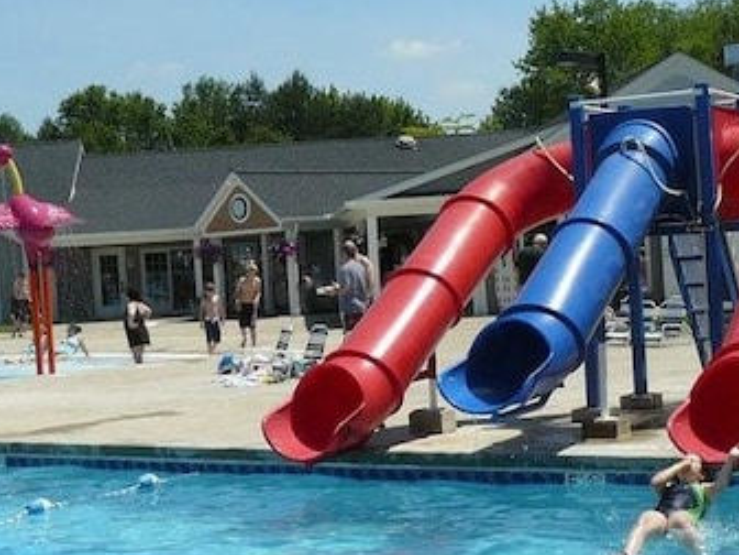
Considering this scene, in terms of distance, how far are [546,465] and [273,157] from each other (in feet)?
119

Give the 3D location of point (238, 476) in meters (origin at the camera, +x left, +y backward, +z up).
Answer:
(1.10, -12.77, -1.68)

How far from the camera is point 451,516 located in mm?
11054

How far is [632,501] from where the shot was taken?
1105 centimetres

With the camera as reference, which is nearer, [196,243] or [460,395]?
[460,395]

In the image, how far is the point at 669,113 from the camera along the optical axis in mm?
12904

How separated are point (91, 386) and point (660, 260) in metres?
15.0

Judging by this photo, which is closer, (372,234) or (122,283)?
(372,234)

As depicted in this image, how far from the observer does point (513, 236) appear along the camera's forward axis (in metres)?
13.2

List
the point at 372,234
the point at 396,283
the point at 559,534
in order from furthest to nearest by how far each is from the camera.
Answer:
1. the point at 372,234
2. the point at 396,283
3. the point at 559,534

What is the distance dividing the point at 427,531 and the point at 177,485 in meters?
2.96

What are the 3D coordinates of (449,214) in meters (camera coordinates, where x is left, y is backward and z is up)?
(-0.68, -12.99, 0.53)

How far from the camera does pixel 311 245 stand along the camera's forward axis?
39380 millimetres

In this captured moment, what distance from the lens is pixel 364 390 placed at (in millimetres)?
11612

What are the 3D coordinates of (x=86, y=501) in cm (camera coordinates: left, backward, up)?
(232, -1241, -184)

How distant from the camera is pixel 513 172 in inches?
531

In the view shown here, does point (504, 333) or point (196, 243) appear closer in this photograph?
point (504, 333)

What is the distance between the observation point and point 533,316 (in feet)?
36.7

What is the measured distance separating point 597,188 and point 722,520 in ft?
10.2

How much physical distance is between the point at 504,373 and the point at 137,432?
13.3 feet

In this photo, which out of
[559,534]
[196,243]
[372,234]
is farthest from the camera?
[196,243]

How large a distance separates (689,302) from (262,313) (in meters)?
25.2

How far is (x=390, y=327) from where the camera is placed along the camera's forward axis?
11.9 meters
